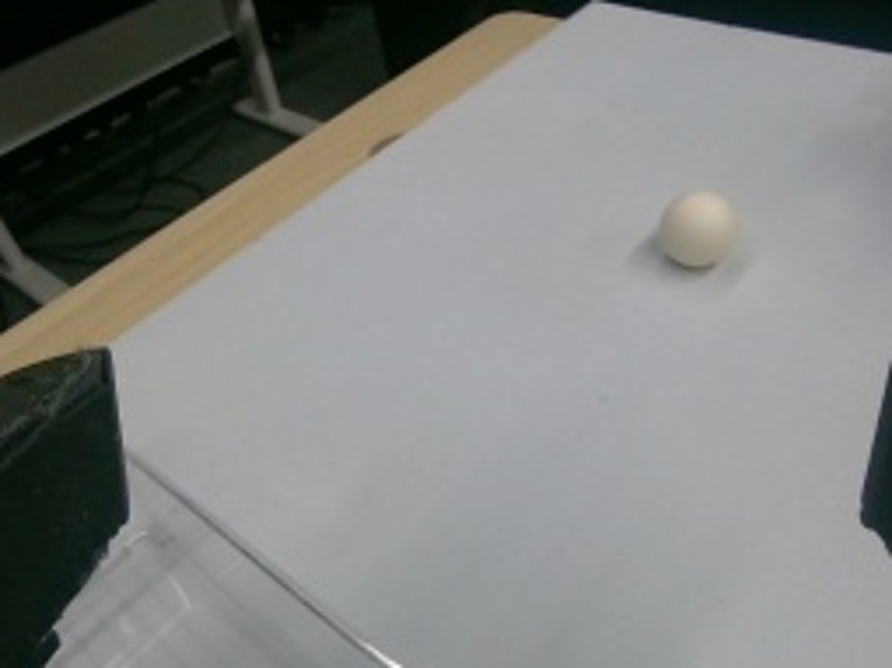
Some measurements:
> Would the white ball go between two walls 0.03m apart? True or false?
False
